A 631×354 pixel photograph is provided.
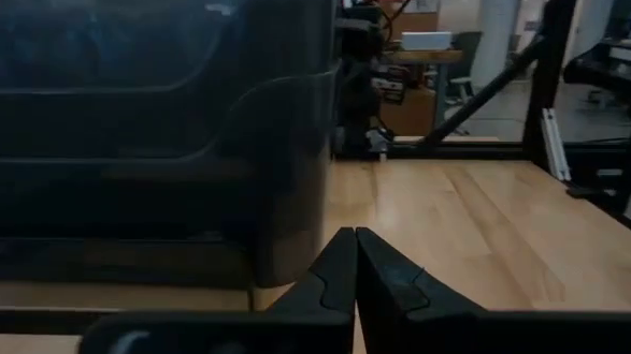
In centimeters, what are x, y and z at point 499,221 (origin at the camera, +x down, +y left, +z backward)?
(6.4, -26.6, -49.0)

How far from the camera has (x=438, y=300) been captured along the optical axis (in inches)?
2.42

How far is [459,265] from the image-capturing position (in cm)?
39.4

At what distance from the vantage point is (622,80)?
68.8cm

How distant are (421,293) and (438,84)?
2.674 m

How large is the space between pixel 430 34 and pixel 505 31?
9.093 ft

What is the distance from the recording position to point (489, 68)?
4.687 m

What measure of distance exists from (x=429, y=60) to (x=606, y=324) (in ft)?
8.697

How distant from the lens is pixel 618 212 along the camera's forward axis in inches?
19.93

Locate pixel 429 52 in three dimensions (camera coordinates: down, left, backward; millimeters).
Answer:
(-896, -817, -2481)

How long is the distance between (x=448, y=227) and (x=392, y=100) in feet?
0.739

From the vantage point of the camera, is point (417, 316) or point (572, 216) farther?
point (572, 216)

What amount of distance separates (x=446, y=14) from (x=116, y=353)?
205.73 inches

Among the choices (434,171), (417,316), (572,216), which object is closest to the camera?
(417,316)

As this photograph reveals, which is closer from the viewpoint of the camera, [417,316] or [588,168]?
[417,316]

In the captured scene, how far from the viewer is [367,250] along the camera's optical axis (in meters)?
0.087

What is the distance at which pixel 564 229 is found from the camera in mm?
467

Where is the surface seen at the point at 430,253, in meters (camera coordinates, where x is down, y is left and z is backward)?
(0.094, -0.141, -0.417)

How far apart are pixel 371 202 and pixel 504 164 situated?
0.360 meters

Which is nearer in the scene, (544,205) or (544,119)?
(544,205)

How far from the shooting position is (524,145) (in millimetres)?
742

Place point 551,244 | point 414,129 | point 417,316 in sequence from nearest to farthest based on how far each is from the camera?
1. point 417,316
2. point 551,244
3. point 414,129

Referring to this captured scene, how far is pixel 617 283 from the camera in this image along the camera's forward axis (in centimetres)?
35.8
